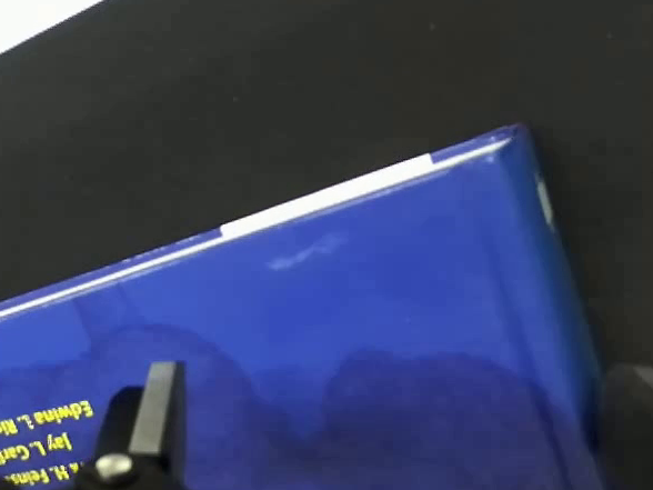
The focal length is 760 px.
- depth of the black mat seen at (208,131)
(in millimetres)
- approximately 202 millimetres
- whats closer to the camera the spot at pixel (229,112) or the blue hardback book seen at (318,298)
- the blue hardback book seen at (318,298)
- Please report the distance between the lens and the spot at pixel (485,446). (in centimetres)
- approximately 16.6 centimetres
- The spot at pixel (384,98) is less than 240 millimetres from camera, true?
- yes
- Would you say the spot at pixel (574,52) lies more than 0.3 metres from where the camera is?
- no
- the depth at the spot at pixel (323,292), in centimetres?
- approximately 16.6 centimetres
